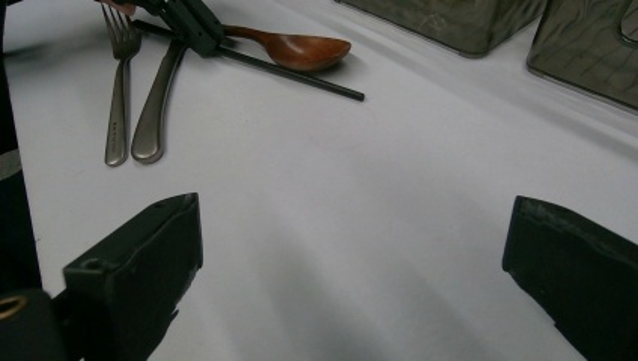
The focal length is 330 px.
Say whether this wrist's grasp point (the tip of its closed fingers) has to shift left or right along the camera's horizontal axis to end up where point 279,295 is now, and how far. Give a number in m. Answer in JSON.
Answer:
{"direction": "left", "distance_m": 0.025}

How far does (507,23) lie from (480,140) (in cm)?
8.9

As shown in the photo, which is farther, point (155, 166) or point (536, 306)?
point (155, 166)

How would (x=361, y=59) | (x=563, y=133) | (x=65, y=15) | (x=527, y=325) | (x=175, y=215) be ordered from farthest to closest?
(x=65, y=15) > (x=361, y=59) > (x=563, y=133) > (x=527, y=325) > (x=175, y=215)

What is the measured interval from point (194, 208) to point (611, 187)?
16.3cm

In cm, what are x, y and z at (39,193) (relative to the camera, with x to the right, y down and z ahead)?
(-16.8, 0.8, 19.5)

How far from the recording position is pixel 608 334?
6.5 cm

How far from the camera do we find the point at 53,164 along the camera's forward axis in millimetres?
210

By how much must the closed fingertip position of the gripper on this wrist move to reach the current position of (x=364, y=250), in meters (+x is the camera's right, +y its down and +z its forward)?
(0.011, 0.023, 0.026)

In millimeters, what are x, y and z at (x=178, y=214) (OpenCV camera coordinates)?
(-30, 7, 69)

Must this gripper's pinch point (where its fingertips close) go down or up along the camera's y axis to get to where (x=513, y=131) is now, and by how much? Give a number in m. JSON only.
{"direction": "up", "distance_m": 0.031}

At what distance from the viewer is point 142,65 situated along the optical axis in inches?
10.62

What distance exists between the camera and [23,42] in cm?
33.9

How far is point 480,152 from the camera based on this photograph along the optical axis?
15.9 cm

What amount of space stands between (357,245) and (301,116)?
9.1 centimetres

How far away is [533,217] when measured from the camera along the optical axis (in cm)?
7.8

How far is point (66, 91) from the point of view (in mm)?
264

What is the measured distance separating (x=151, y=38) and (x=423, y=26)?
0.783ft

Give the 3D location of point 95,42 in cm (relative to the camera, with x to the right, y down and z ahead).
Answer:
(-21.4, -13.2, 31.2)

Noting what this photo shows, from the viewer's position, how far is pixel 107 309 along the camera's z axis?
51 mm

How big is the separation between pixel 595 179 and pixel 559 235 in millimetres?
94

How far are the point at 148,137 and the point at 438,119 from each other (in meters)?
0.17

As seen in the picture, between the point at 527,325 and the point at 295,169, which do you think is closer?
the point at 527,325

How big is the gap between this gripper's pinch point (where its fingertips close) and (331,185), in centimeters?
5.0

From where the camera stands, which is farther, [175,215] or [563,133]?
[563,133]

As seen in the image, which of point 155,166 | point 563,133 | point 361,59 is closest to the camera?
point 563,133

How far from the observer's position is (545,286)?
7.8cm
